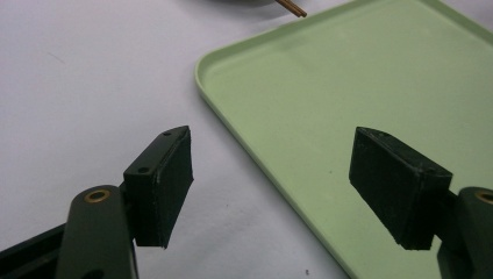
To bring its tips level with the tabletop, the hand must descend 7 centimeters.
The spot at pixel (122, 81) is 0 centimeters above the tabletop.
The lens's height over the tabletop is 17 centimeters.
